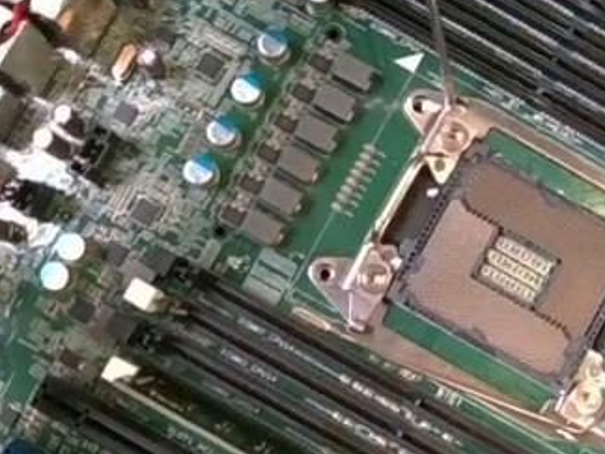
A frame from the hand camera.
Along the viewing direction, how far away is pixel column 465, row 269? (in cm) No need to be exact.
In camera coordinates, pixel column 465, row 269 has a depth of 21 centimeters.

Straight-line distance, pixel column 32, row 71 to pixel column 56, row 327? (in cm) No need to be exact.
A straight line from pixel column 32, row 71 to pixel column 56, row 327 would be 7 centimeters long.

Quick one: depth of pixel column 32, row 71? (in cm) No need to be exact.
The estimated depth of pixel column 32, row 71 from the camera is 21 centimeters.

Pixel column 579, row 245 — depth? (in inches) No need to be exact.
Pixel column 579, row 245 has a depth from the camera of 8 inches.

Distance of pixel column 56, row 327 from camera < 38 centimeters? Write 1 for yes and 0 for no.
1

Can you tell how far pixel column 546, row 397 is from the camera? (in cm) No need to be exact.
Relative to the camera, pixel column 546, row 397 sits at a depth of 21 centimeters.

